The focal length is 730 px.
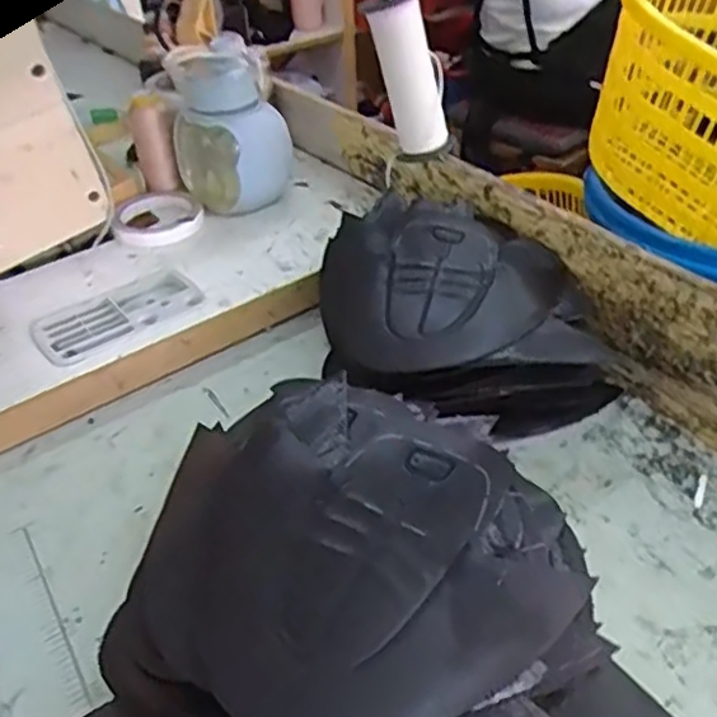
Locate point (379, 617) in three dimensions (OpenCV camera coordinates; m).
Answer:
(0.010, 0.125, 0.355)

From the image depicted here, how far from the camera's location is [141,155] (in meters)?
0.769

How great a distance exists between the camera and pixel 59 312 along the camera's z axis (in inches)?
25.90

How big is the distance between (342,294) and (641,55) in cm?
64.4

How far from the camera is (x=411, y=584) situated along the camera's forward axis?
0.370m

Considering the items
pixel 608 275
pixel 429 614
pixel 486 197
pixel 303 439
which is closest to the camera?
pixel 429 614

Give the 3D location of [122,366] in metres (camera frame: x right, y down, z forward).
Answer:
(-0.199, 0.007, 0.618)

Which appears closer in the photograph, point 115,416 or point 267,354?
point 115,416

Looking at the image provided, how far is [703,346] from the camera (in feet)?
1.779

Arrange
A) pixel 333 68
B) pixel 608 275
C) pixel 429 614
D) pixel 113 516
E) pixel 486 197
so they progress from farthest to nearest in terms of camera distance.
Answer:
pixel 333 68
pixel 486 197
pixel 608 275
pixel 113 516
pixel 429 614

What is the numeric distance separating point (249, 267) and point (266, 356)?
0.092 m

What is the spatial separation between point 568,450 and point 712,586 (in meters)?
0.136

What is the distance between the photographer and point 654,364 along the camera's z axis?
59.7 centimetres

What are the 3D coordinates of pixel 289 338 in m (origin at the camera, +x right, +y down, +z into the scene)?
(-0.065, -0.018, 0.685)

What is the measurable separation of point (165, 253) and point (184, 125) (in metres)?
0.141

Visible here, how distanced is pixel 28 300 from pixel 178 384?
0.604 feet

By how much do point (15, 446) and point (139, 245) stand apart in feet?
0.769

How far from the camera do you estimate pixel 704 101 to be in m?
0.913

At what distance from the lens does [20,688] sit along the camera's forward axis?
0.434 meters

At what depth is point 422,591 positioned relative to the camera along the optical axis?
367 millimetres

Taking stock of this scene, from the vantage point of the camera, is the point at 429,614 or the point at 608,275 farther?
the point at 608,275

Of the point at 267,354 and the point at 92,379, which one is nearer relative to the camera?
the point at 92,379

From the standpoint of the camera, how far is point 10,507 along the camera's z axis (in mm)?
542
